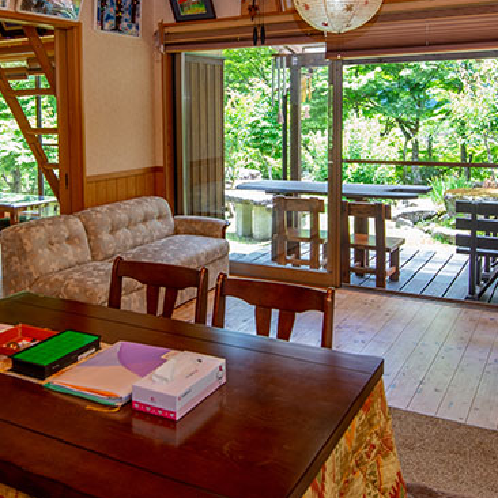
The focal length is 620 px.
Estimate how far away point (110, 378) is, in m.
1.637
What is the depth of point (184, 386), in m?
1.495
